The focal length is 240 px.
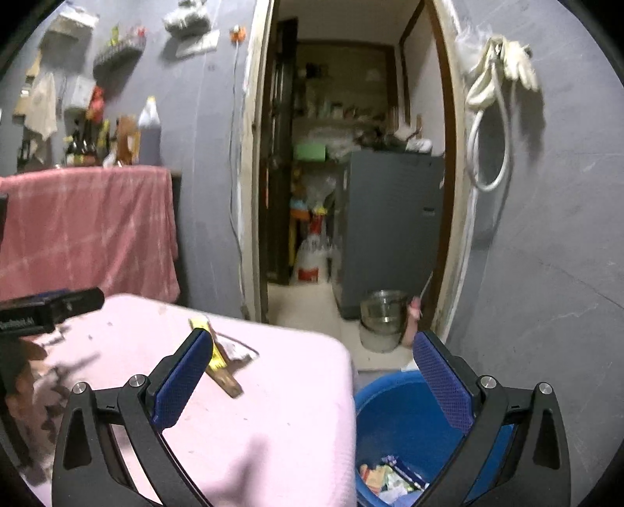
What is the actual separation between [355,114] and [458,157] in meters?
1.379

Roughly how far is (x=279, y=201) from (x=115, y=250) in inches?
45.30

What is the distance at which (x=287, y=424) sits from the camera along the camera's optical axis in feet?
0.558

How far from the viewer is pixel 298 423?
0.172 metres

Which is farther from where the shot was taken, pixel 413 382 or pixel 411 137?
pixel 411 137

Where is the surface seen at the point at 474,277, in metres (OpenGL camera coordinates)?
(0.587, -0.061, -0.707)

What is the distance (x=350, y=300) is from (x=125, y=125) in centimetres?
121.2

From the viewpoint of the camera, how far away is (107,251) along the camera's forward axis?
1.259 feet

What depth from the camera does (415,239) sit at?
3.523ft

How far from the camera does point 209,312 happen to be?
2.678 ft

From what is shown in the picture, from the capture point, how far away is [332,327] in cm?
117.1

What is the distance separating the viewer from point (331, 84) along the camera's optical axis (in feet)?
5.373

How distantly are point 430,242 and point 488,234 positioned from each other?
0.420 m

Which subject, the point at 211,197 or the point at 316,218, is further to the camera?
the point at 316,218

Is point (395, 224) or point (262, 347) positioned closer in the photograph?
point (262, 347)

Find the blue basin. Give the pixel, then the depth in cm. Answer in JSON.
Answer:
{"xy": [406, 421], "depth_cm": 32.1}

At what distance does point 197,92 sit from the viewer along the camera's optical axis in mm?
589

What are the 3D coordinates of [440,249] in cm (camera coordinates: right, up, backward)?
(49.6, 3.9, -81.2)
